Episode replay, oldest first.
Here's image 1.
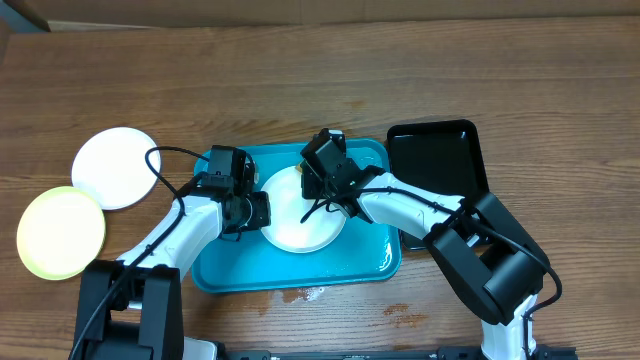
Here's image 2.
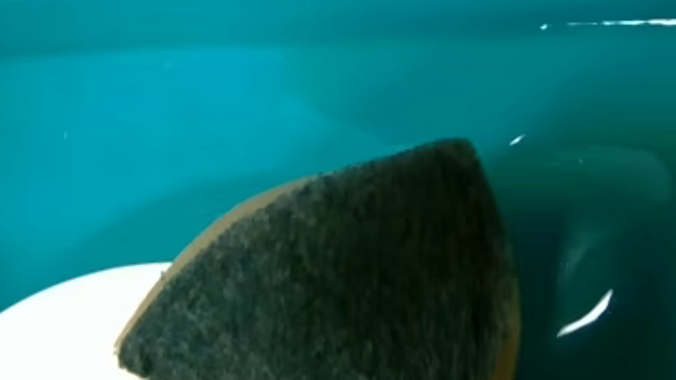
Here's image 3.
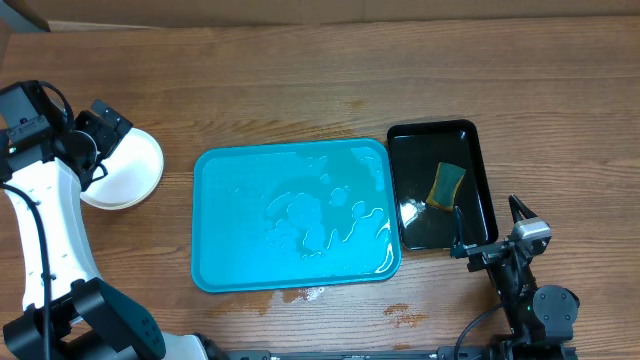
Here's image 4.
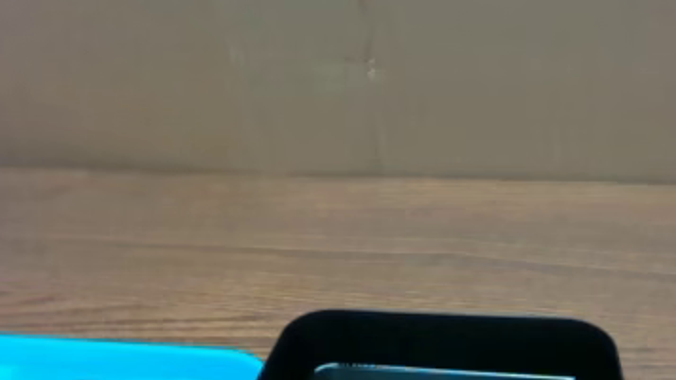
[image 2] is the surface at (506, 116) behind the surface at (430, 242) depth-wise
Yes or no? Yes.
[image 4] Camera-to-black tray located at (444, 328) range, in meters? 0.356
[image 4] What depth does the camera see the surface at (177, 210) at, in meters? 0.645
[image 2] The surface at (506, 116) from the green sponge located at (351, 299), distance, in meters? 0.044
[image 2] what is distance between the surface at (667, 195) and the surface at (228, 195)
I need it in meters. 0.079
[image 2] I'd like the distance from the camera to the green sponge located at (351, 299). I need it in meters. 0.077
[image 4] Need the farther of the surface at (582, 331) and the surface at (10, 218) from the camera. surface at (10, 218)
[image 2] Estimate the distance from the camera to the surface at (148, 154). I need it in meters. 0.133
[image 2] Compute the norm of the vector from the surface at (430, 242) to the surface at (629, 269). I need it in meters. 0.035
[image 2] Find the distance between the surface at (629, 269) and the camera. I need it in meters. 0.090
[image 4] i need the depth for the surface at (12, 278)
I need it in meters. 0.553
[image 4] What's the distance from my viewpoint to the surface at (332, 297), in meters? 0.465
